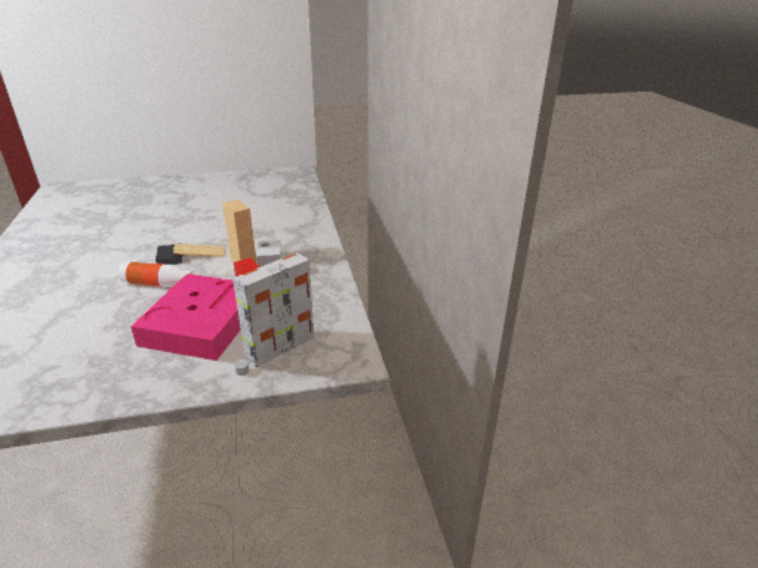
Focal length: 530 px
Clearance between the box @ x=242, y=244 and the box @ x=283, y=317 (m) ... 0.271
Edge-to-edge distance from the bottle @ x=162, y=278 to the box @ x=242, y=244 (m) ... 0.103
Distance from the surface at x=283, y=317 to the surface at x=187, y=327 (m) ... 0.177
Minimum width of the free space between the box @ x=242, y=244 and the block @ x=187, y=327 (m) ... 0.106
